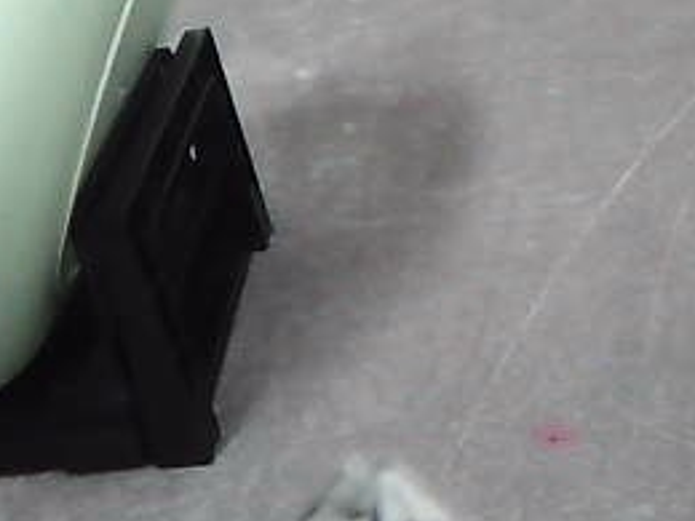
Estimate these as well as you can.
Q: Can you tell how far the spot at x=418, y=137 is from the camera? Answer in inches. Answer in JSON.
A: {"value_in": 17.9}
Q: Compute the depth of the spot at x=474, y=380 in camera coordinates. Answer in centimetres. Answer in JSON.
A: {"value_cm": 33.2}
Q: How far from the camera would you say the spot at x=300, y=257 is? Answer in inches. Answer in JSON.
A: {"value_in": 15.9}
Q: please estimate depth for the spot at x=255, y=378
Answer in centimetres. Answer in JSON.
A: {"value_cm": 35.6}
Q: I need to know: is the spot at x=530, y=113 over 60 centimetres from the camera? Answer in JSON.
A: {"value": false}
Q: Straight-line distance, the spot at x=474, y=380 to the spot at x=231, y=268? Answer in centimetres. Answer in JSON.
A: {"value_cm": 9.5}
